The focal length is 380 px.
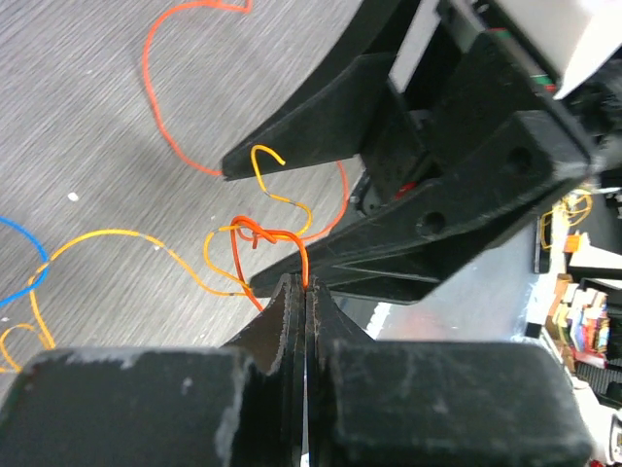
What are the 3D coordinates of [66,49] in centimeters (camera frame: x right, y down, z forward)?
(-15.3, -11.6, 23.6)

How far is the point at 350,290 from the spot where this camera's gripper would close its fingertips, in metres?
0.034

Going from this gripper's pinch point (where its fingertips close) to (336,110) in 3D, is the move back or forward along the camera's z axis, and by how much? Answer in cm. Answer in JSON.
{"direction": "forward", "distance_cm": 3.3}

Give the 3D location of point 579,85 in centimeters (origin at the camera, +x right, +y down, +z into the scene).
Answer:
(9.4, -5.3, 13.2)

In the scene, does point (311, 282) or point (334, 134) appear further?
point (334, 134)

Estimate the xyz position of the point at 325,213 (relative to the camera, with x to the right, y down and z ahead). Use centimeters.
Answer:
(1.3, -2.2, 38.0)

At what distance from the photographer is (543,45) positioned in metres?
0.121

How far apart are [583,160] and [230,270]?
0.257 metres

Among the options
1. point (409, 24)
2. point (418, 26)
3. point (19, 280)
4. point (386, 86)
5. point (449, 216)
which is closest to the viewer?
point (449, 216)

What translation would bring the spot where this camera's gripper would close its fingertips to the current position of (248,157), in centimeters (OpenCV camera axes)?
(-2.8, -5.7, 4.0)

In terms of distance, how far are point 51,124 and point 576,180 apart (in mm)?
270

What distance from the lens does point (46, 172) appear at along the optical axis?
0.230m

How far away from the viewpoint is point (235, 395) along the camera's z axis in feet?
0.106

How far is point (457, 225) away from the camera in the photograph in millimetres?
124

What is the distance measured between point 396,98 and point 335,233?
75 mm

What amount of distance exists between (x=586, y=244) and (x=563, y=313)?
1670mm

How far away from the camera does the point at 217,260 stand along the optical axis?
0.999 feet

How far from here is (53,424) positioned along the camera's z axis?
3.0 cm

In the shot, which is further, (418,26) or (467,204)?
(418,26)

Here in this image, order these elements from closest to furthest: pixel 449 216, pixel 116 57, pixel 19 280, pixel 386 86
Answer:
pixel 449 216
pixel 386 86
pixel 19 280
pixel 116 57

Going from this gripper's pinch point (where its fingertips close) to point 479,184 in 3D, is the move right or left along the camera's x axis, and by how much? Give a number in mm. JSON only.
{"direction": "right", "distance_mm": 55}

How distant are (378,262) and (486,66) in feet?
0.267

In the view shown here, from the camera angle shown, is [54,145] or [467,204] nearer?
[467,204]

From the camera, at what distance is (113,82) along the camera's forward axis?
0.253 m

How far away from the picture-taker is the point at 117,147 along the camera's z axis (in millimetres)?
256

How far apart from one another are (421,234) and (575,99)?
0.075 metres

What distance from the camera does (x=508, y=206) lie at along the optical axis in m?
0.113
